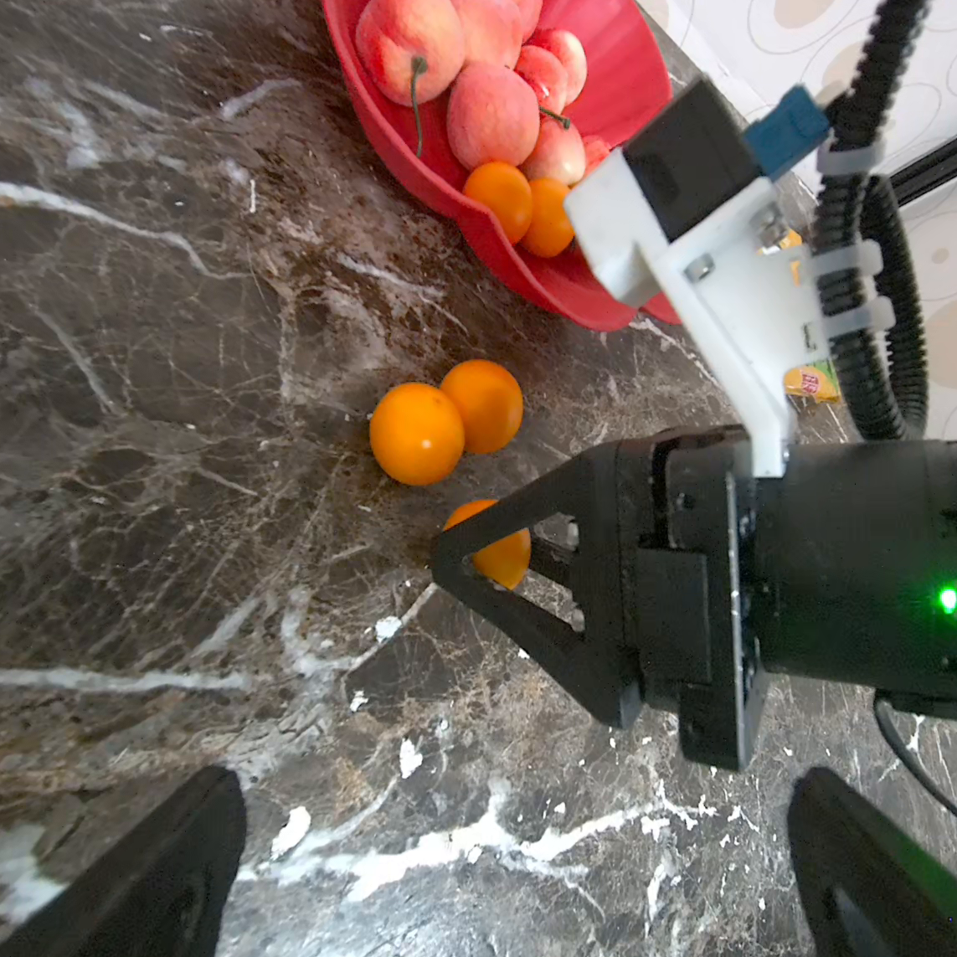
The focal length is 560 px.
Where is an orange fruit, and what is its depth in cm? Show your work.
Position in the image: (418, 433)
Opposite edges: (370, 434), (464, 434)
Apparent span = 464 - 370 = 94 px
Real span: about 3.1 cm
Depth = focal length * real span / apparent span = 560 * 3.1 / 94 = 18.5 cm
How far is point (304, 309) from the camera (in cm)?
19.7
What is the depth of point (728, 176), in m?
0.14
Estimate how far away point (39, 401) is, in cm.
14.1
